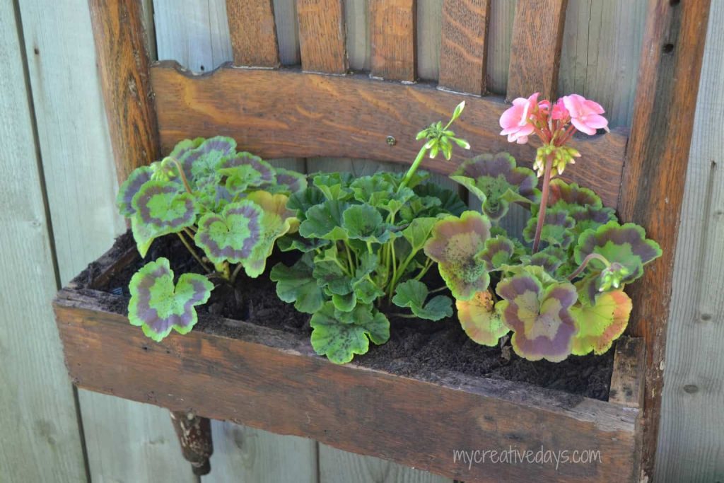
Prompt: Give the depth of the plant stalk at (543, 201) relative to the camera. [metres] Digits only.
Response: 1.018

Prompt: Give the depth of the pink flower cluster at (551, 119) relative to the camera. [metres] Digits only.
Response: 0.981

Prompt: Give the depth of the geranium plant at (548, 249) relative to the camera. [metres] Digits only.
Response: 1.033

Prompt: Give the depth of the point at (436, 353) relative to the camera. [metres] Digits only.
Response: 1.050

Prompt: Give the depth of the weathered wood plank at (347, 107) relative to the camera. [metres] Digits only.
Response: 1.129

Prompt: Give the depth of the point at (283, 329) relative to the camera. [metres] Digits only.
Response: 1.090

